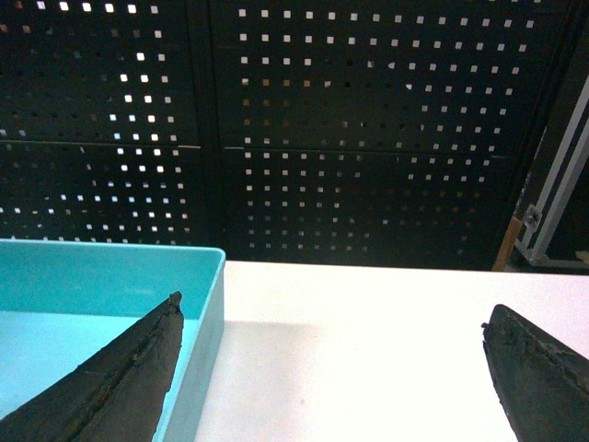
Q1. The spot at (x=502, y=159) is how far from the camera? [meters] Just the number.
A1. 0.752

Q2. farther from camera: the spot at (x=374, y=203) than the spot at (x=108, y=86)? Return a boolean.
A2. true

Q3. How far into the scene is the spot at (x=482, y=179), counting from the camera? [meters] Just the number.
A3. 0.774

Q4. Quick one: depth of the spot at (x=86, y=70)? [meters] Just the number.
A4. 0.665

